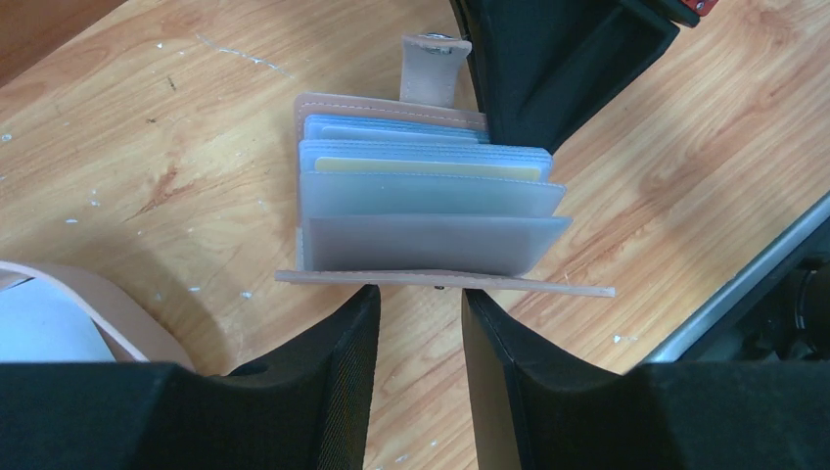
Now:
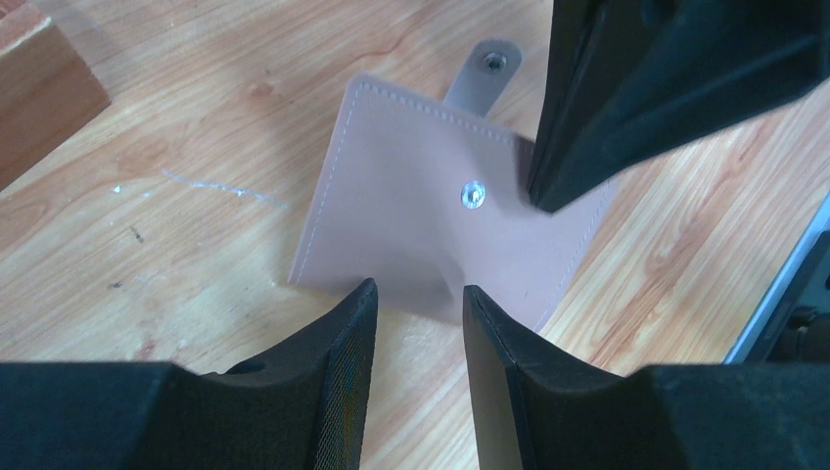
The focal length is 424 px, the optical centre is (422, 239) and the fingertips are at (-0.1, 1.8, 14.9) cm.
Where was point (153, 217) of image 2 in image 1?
[185, 71]
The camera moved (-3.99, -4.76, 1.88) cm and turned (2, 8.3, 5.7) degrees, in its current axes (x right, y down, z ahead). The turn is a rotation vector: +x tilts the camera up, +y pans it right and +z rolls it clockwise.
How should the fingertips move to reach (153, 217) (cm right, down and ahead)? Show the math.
Match in image 1: (185, 71)
Lens distortion: small
Without the rotation = (185, 71) rotated by (-2, -8.3, -5.7) degrees = (84, 101)
Disparity in y = 101 − 217 = -116 px
Pixels from centre = 101 − 239 = -138 px
Depth = (focal length × move down − pixels from centre × move ahead) / disparity = (424 × (-4.76) − (-138) × 1.88) / (-116) = (-2018.24 − (-259.44)) / (-116) = -1758.8 / (-116) = 15.2 cm
Right of the camera ≈ -9.8 cm
Down from the camera ≈ -0.8 cm
From the fingertips = (right, down, depth) − fingertips = (-9.8, -0.8, 15.2) − (-0.1, 1.8, 14.9) = (-9.7, -2.6, 0.3) cm
If I closed now, would that point be between the fingertips? no
